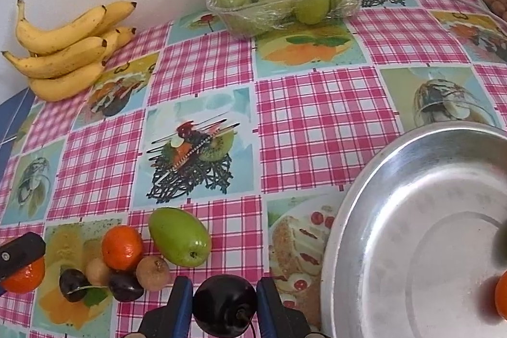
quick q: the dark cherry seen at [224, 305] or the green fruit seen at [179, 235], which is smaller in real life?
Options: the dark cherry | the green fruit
the dark cherry
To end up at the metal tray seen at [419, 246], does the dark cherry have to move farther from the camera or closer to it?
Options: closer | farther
farther
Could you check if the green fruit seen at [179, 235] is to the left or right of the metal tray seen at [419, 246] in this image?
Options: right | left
left
